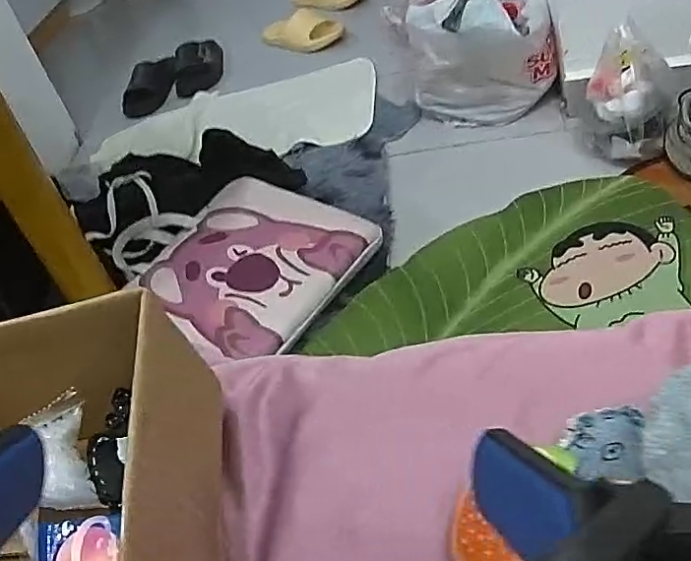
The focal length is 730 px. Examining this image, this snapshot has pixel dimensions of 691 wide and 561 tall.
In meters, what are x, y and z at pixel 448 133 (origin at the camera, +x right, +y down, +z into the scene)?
(0.191, -0.267, 1.321)

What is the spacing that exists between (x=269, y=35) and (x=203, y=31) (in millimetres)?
347

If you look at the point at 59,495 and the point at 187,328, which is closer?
the point at 59,495

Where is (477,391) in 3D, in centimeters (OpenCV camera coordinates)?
(6.5, 5.3, 35.0)

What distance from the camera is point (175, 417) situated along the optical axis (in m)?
0.29

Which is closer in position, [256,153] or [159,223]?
[159,223]

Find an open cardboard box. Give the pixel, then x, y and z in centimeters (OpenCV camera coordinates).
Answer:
(176, 447), at (-6.7, 6.7, 28.5)

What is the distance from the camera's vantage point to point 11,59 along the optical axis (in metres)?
1.48

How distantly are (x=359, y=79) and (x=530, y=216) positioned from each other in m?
0.59

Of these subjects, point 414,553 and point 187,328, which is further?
point 187,328

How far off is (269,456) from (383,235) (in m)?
0.77

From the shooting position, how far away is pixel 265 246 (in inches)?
42.16

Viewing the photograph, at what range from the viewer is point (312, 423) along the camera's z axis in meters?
0.36

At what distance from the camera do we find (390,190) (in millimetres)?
1255

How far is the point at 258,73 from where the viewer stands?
5.645ft

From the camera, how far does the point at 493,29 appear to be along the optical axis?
1.14m

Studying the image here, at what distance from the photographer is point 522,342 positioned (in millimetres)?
370

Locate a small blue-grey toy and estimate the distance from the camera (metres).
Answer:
(610, 442), 0.292 metres

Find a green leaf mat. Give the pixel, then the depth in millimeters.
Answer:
(531, 250), 1059 millimeters

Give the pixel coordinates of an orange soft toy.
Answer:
(482, 548)

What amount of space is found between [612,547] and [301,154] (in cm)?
134.3
